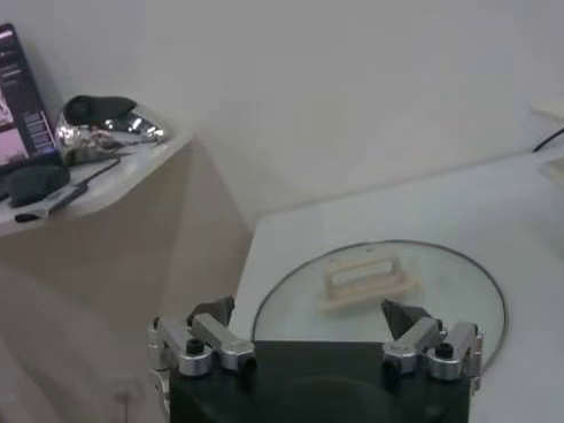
please estimate depth for the point at (201, 118)
(Unit: metres) Use a full sentence.
Along the camera's viewing axis, the point at (201, 118) is 0.709 metres out.
Find the depth of the point at (275, 79). (Unit: metres) Use a full sentence.
The range from the camera to the point at (275, 79) is 0.671 metres.
distance the point at (378, 374) and the point at (187, 140)
(Unit: metres) Use a full sentence.
The actual distance between the point at (378, 374) and the point at (187, 140) is close to 0.620 metres.
Determine the additional camera distance of the point at (530, 152) over the point at (378, 374). (Unit: metres) Use a full sentence.
The extra depth of the point at (530, 152) over the point at (378, 374) is 0.540 metres.
I'd like the distance from the camera to the point at (430, 31). (Unit: metres) Use a full sentence.
Relative to the camera, the point at (430, 31) sits at a depth of 0.621 metres.
